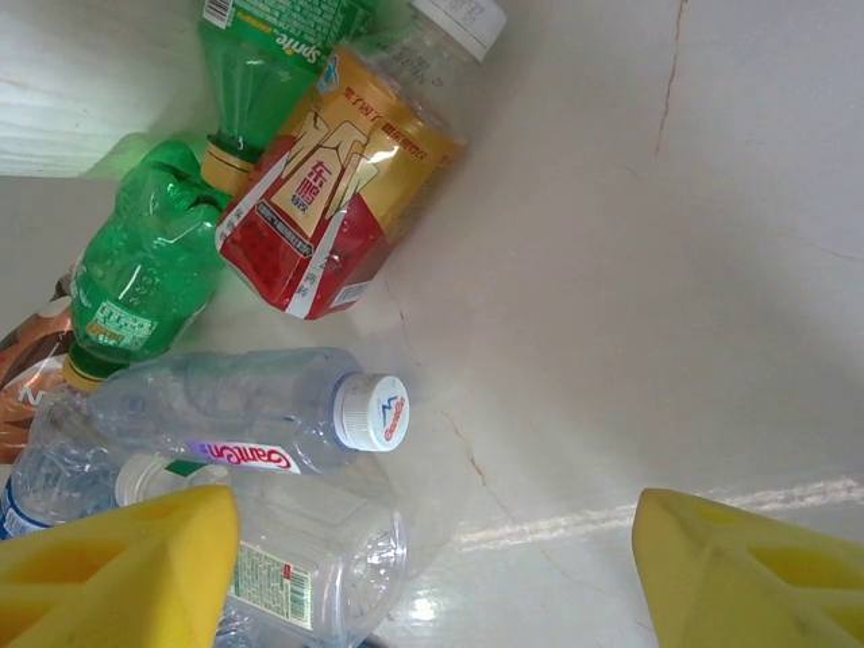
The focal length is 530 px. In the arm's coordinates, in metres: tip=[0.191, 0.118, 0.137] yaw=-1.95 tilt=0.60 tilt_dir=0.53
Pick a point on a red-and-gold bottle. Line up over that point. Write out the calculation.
Red-and-gold bottle: at (344, 189)
Spot straight below the gripper: (590, 379)
Error right in the image ≈ -0.076 m
Error up in the image ≈ 0.069 m
Image right, in the arm's axes = (cos(yaw), sin(yaw)) = (cos(-1.95), sin(-1.95)) = (-0.370, -0.929)
Image up, in the arm's axes = (-sin(yaw), cos(yaw)) = (0.929, -0.370)
Move = error right * image right + error up * image up = -0.076 * (-0.370, -0.929) + 0.069 * (0.929, -0.370) = (0.092, 0.045) m
Target = tip + move = (0.191, 0.118) + (0.092, 0.045) = (0.283, 0.163) m
Distance to move = sqrt(0.092^2 + 0.045^2) = 0.102 m
Lined up before moving (within 0.02 m)? 0.102 >= 0.02, so no
